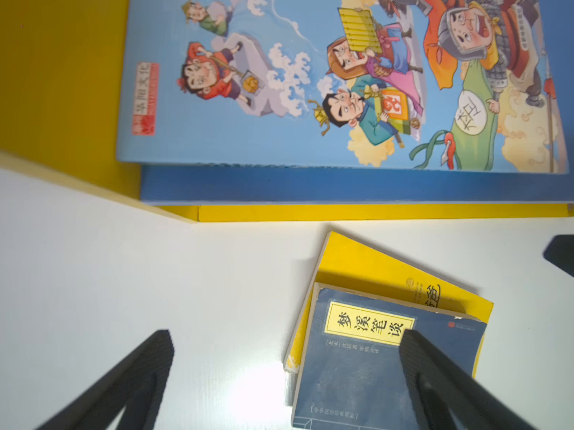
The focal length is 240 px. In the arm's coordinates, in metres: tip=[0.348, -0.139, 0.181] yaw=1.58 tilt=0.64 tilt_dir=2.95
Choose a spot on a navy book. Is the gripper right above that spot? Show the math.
Navy book: at (351, 393)
Where the gripper would land: (260, 281)
Offset right in the image ≈ 0.091 m
Offset up in the image ≈ -0.102 m
Image right, in the arm's axes = (cos(yaw), sin(yaw)) = (cos(1.58), sin(1.58)) = (-0.009, 1.000)
Image up, in the arm's axes = (-sin(yaw), cos(yaw)) = (-1.000, -0.009)
Move = offset right × image right + offset up × image up = 0.091 × (-0.009, 1.000) + (-0.102) × (-1.000, -0.009) = (0.101, 0.092) m
Target = tip + move = (0.348, -0.139) + (0.101, 0.092) = (0.449, -0.047) m
Length of the move = √(0.101² + 0.092²) = 0.137 m
Lined up (within 0.02 m)? 0.137 ≥ 0.02, so no
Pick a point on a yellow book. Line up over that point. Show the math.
Yellow book: at (355, 267)
Where the gripper would land: (260, 281)
Offset right in the image ≈ 0.105 m
Offset up in the image ≈ 0.014 m
Image right, in the arm's axes = (cos(yaw), sin(yaw)) = (cos(1.58), sin(1.58)) = (-0.009, 1.000)
Image up, in the arm's axes = (-sin(yaw), cos(yaw)) = (-1.000, -0.009)
Move = offset right × image right + offset up × image up = 0.105 × (-0.009, 1.000) + 0.014 × (-1.000, -0.009) = (-0.015, 0.105) m
Target = tip + move = (0.348, -0.139) + (-0.015, 0.105) = (0.333, -0.034) m
Length of the move = √((-0.015)² + 0.105²) = 0.106 m
Lined up already (within 0.02 m)? 0.106 ≥ 0.02, so no
